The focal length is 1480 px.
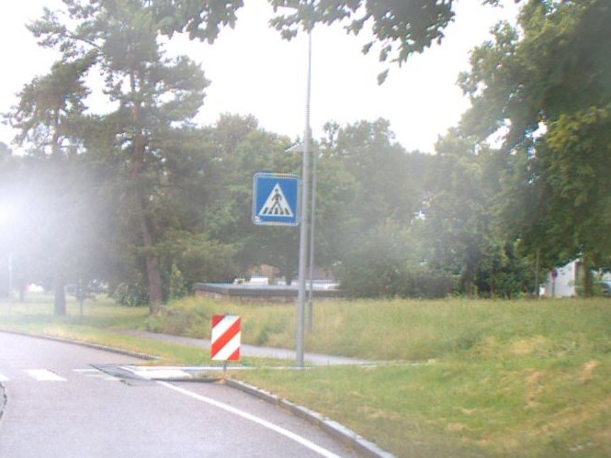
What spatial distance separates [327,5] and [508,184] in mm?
38771

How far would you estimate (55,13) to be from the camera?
69181mm

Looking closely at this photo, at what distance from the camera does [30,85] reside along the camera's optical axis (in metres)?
78.8

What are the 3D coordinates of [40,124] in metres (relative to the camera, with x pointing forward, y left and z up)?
(76.66, 13.72, 5.16)

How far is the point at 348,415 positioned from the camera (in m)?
16.7

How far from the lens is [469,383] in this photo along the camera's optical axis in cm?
2102

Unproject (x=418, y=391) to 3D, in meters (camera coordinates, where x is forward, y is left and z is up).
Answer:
(20.85, -1.59, -2.18)

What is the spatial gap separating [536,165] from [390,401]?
32.1 meters

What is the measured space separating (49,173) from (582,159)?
118ft

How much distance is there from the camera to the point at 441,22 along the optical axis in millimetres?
11154

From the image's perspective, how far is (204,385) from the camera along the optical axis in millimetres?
25796

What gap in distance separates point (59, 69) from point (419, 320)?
3351 centimetres

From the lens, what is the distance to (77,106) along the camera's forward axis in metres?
79.6

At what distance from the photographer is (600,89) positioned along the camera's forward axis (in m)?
8.76

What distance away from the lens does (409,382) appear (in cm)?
2292

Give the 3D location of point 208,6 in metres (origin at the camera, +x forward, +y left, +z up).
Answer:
(11.44, 0.75, 1.63)

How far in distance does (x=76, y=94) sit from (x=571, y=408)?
64909 mm

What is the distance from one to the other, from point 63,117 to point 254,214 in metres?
56.0
